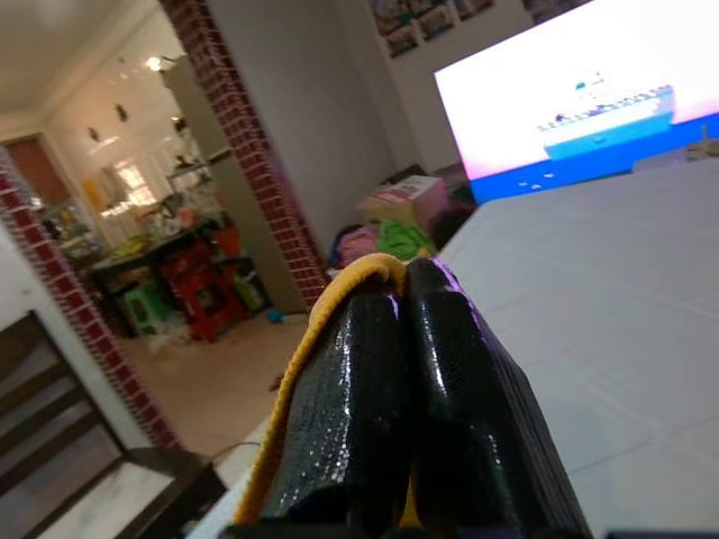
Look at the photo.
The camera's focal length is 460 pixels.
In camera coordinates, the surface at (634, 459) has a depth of 24.3 cm.
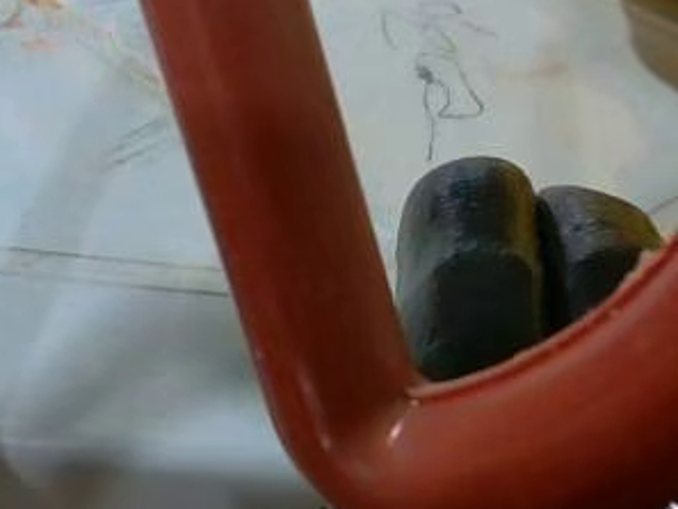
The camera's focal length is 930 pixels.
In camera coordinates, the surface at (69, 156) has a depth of 16.9 cm.
